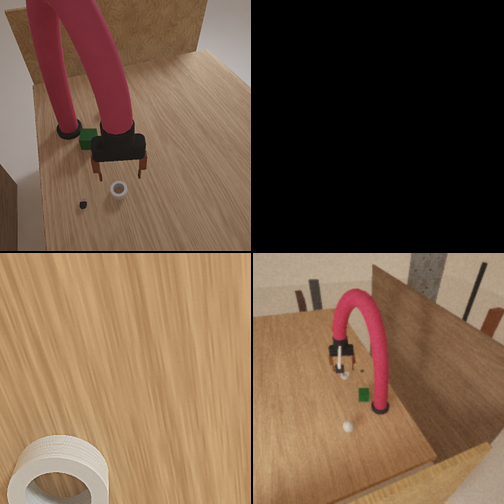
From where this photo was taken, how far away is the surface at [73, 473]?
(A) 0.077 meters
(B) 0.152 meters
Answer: B
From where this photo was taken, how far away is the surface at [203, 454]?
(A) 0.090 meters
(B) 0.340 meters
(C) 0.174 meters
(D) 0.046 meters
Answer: C
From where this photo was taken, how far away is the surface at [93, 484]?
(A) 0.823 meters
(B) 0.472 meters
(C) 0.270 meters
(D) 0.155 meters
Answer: D
